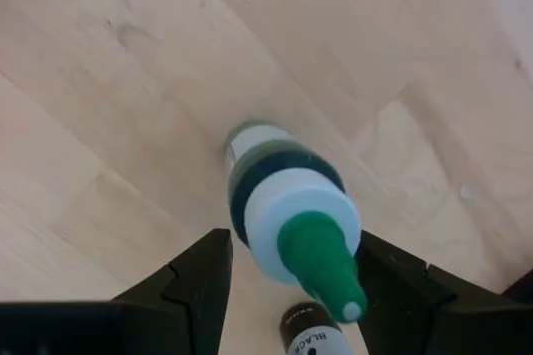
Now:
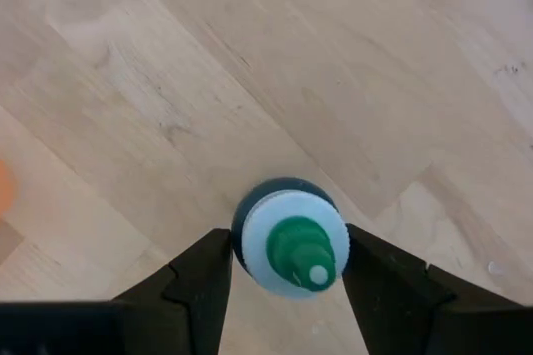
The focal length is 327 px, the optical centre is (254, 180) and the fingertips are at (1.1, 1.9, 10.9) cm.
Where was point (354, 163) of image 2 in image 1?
[333, 78]
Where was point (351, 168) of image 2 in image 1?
[330, 84]
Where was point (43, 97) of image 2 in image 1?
out of view
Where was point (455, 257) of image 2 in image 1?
[429, 182]
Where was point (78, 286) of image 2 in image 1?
[26, 213]
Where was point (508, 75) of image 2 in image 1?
out of view
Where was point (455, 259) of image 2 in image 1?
[429, 184]
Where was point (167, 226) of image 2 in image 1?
[125, 148]
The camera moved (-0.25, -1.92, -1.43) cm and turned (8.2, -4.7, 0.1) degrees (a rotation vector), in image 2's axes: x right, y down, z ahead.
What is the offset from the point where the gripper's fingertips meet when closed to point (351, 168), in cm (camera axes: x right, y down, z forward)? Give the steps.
In image 1: (330, 84)
Lens distortion: small
Corrected for the turn = (330, 84) rotated by (-8.2, 4.7, -0.1) degrees = (356, 131)
Parallax in y = 131 − 168 = -37 px
Pixels from centre = 131 − 180 = -49 px
Depth = (focal length × move down − pixels from centre × move ahead) ÷ parallax = (327 × (-1.92) − (-49) × (-1.43)) ÷ (-37) = (-627.84 − 70.07) ÷ (-37) = -697.91 ÷ (-37) = 18.9 cm
Right of the camera = (x − centre x) × depth ÷ focal length = (351 − 254) × 18.9 ÷ 327 = 5.6 cm
Down from the camera = (y − centre y) × depth ÷ focal length = (168 − 180) × 18.9 ÷ 327 = -0.7 cm
From the fingertips = (right, down, depth) − fingertips = (5.6, -0.7, 18.9) − (1.1, 1.9, 10.9) = (4.5, -2.6, 8.0) cm
Between the fingers? no
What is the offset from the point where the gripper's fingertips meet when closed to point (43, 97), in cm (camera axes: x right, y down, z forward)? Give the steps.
In image 1: out of view, so can't triangulate
Estimated depth ≈ 16.7 cm
Right of the camera = (x − centre x) × depth ÷ focal length = (43 − 254) × 16.7 ÷ 327 = -10.8 cm
Down from the camera = (y − centre y) × depth ÷ focal length = (97 − 180) × 16.7 ÷ 327 = -4.2 cm
From the fingertips = (right, down, depth) − fingertips = (-10.8, -4.2, 16.7) − (1.1, 1.9, 10.9) = (-11.9, -6.1, 5.8) cm
Between the fingers? no
